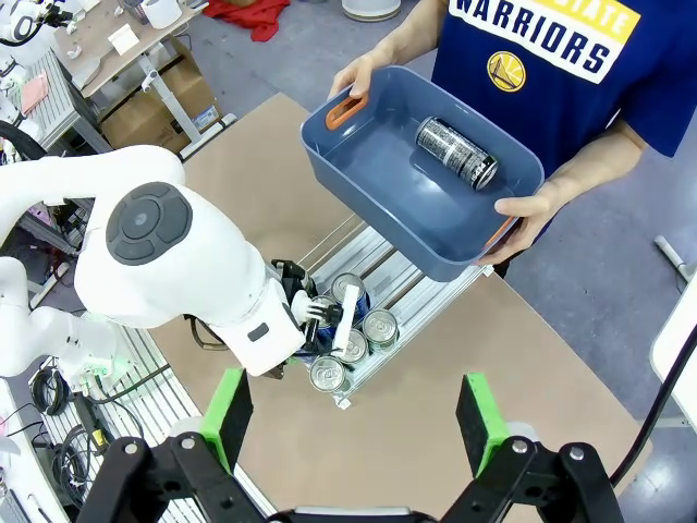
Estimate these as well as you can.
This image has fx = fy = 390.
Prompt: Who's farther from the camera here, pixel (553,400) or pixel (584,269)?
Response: pixel (584,269)

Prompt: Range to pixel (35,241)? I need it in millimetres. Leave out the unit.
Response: 1765

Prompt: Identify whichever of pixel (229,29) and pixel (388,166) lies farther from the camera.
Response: pixel (229,29)

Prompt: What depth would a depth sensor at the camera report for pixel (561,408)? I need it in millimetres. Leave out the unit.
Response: 614

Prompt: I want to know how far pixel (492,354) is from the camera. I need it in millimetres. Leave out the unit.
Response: 664

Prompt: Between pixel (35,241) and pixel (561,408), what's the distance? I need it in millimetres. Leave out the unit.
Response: 2535

